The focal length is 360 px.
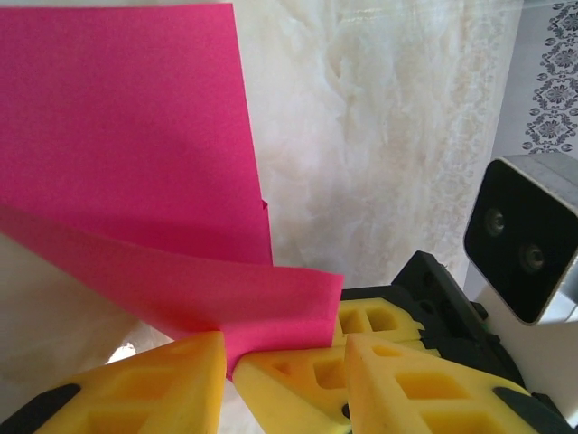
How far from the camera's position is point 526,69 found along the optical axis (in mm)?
613

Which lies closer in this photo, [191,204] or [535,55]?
[191,204]

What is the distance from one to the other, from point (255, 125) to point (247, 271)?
0.186 ft

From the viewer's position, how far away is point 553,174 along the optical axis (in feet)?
0.304

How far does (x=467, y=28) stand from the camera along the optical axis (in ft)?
1.024

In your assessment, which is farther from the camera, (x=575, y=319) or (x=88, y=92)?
(x=575, y=319)

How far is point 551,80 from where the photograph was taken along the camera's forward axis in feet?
1.948

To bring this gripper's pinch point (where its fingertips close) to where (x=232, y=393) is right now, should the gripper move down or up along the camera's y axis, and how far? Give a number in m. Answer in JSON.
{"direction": "down", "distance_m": 0.031}

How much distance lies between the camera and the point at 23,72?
6.2 centimetres

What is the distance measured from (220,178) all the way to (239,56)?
0.120ft

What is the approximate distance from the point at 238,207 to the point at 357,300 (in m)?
0.055

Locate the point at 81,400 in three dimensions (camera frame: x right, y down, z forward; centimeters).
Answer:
(-3.4, 3.1, 6.0)

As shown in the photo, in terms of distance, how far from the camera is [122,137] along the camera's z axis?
79 mm

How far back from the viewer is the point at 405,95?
0.220 m

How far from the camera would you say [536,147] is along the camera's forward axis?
0.603 metres

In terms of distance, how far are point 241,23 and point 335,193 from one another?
0.291 ft

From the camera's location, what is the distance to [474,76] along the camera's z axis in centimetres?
36.8

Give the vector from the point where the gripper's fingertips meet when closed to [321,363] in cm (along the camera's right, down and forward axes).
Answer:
(1.1, 0.9, 1.3)

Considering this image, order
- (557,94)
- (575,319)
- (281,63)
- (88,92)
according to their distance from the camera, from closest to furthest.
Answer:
(88,92) < (575,319) < (281,63) < (557,94)

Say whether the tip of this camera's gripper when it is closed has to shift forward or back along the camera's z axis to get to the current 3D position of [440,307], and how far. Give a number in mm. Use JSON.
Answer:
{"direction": "forward", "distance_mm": 39}

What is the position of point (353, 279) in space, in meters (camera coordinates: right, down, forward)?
(0.041, 0.035, 0.207)

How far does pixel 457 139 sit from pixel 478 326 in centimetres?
28.4

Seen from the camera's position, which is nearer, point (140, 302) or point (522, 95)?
point (140, 302)

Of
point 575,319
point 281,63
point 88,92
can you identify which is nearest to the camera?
point 88,92

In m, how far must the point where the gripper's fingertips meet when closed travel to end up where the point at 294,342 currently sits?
0.013

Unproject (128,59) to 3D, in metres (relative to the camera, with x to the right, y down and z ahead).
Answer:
(-0.033, -0.035, 0.076)

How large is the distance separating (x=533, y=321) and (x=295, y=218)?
0.282 ft
